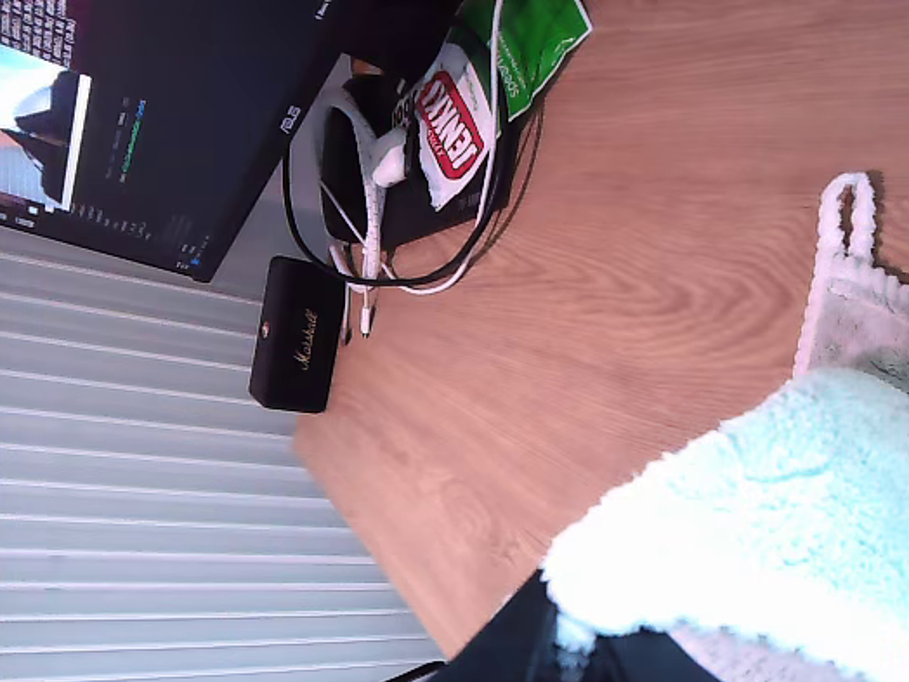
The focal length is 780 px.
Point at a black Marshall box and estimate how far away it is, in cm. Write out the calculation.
Location: (300, 335)
Edge pixels: (285, 409), (311, 262)
Apparent span = √((311 - 285)² + (409 - 262)²) = 149 px
Actual span ≈ 15.7 cm
Depth = focal length × actual span / apparent span = 780 × 15.7 / 149 = 82.2 cm
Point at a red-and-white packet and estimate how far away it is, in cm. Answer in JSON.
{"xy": [444, 113], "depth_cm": 60.6}
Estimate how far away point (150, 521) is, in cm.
87.8
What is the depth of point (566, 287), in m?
0.480
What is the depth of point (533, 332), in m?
0.506
